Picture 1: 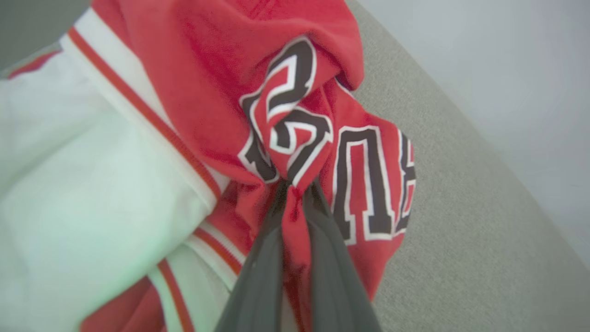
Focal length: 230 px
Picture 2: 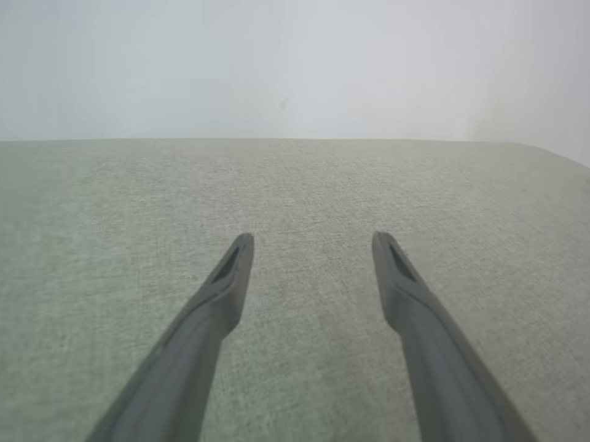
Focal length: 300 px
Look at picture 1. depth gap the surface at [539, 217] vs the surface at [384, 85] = 6.6 cm
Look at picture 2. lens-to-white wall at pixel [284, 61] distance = 44.4 cm
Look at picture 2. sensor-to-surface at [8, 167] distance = 19.8 cm
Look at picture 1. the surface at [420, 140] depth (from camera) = 20.3 cm
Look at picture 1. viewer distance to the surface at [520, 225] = 24.1 cm
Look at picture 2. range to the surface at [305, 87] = 47.6 cm
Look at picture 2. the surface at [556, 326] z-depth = 14.1 cm
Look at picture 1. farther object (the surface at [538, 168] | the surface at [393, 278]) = the surface at [538, 168]
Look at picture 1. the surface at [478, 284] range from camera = 17.8 cm
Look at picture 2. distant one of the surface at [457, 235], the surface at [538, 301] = the surface at [457, 235]
